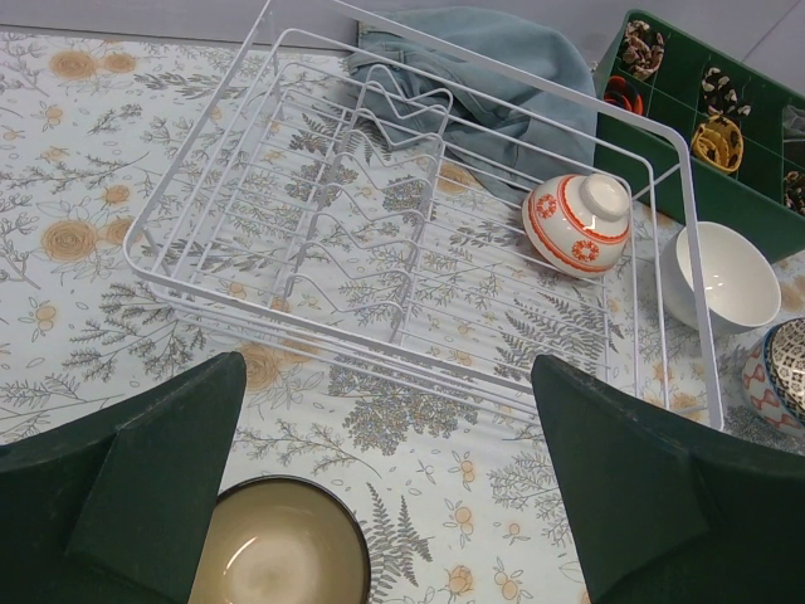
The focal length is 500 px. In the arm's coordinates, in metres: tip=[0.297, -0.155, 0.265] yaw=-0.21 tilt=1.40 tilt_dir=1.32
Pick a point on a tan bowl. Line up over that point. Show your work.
Tan bowl: pixel (283, 541)
Going straight down, the gripper lands at: (309, 477)
Gap right in the image ≈ -0.008 m
Gap up in the image ≈ -0.032 m
Image right, in the arm's axes = (cos(yaw), sin(yaw)) = (cos(-0.21), sin(-0.21)) = (0.978, -0.208)
Image up, in the arm's axes = (-sin(yaw), cos(yaw)) = (0.208, 0.978)
Move = gap right · image right + gap up · image up = -0.008 · (0.978, -0.208) + (-0.032) · (0.208, 0.978) = (-0.014, -0.030) m
Target = tip + move = (0.297, -0.155) + (-0.014, -0.030) = (0.283, -0.185) m
Length of the move = √((-0.014)² + (-0.030)²) = 0.033 m
Lined up before the move (within 0.02 m)? 0.033 ≥ 0.02, so no
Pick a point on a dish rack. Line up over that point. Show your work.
Dish rack: pixel (333, 235)
Going straight down, the gripper lands at: (309, 477)
Gap right in the image ≈ 0.008 m
Gap up in the image ≈ 0.225 m
Image right, in the arm's axes = (cos(yaw), sin(yaw)) = (cos(-0.21), sin(-0.21)) = (0.978, -0.208)
Image up, in the arm's axes = (-sin(yaw), cos(yaw)) = (0.208, 0.978)
Move = gap right · image right + gap up · image up = 0.008 · (0.978, -0.208) + 0.225 · (0.208, 0.978) = (0.055, 0.218) m
Target = tip + move = (0.297, -0.155) + (0.055, 0.218) = (0.352, 0.063) m
Length of the move = √(0.055² + 0.218²) = 0.225 m
Lined up before the move (within 0.02 m)? 0.225 ≥ 0.02, so no
